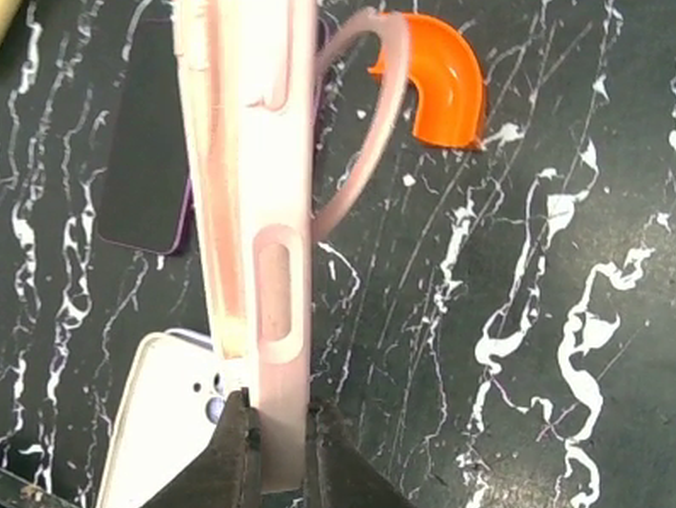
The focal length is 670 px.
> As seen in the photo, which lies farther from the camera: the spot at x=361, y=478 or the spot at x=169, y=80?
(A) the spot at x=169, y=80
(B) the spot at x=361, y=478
(A)
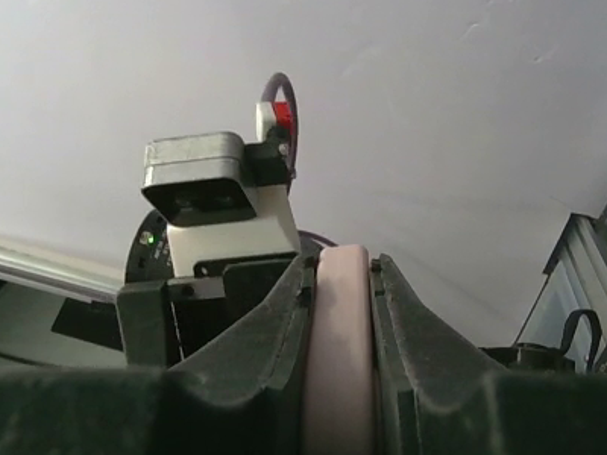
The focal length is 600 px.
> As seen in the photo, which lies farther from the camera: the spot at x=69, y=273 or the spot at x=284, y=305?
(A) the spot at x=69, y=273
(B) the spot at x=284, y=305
(A)
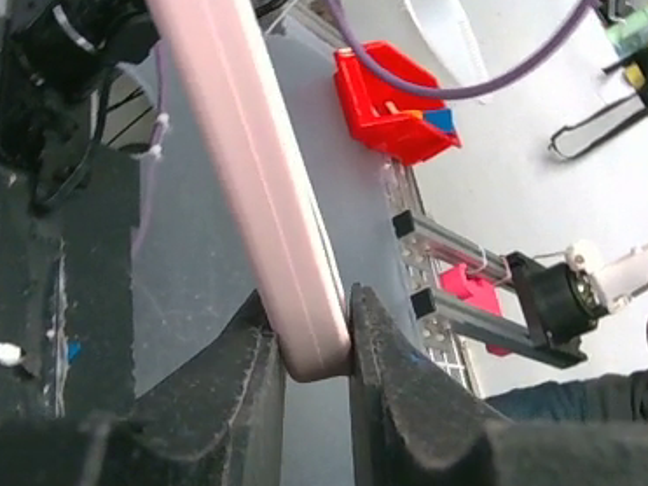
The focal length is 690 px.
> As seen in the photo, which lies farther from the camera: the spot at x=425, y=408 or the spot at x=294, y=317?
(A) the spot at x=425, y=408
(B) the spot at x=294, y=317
(B)
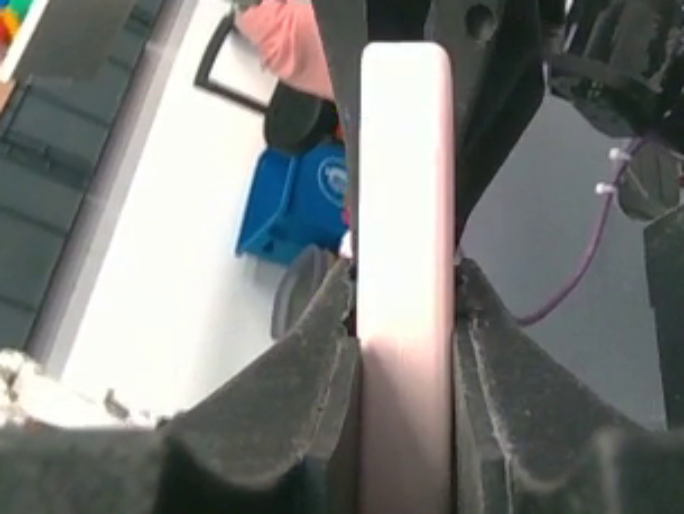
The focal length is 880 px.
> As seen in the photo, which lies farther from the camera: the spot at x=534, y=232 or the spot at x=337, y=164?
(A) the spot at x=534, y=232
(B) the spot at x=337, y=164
(B)
